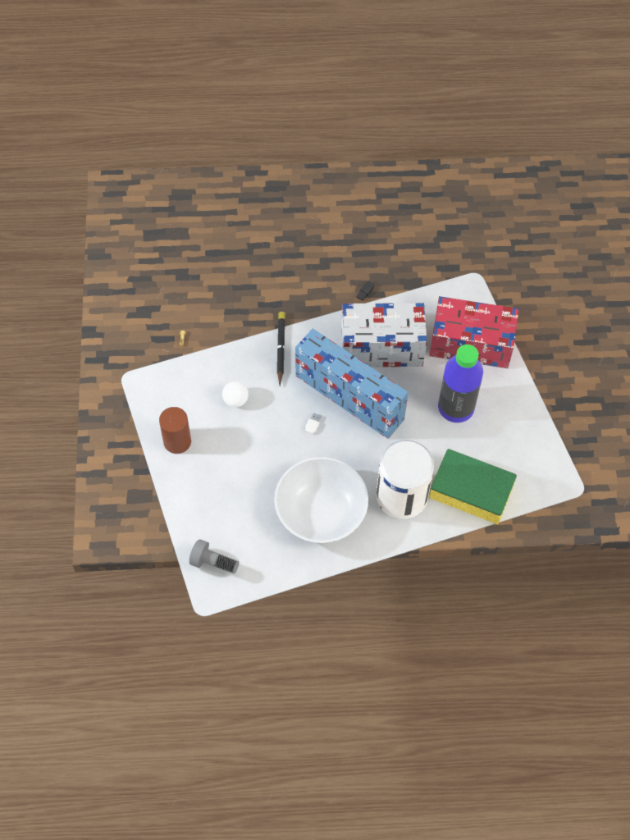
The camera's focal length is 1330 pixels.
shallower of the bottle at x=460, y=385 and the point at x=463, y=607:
The bottle at x=460, y=385
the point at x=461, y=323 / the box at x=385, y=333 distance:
0.12 m
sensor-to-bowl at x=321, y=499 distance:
1.90 m
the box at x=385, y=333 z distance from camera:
1.95 m
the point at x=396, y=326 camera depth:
1.96 m
